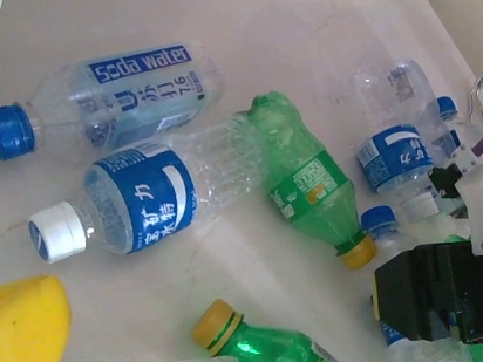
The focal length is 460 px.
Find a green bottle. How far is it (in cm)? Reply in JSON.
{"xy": [310, 191], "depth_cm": 36.0}
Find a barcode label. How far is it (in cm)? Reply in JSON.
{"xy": [318, 349], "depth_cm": 29.2}
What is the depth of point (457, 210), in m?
0.34
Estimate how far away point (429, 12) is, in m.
0.75
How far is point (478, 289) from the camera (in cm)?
30.0
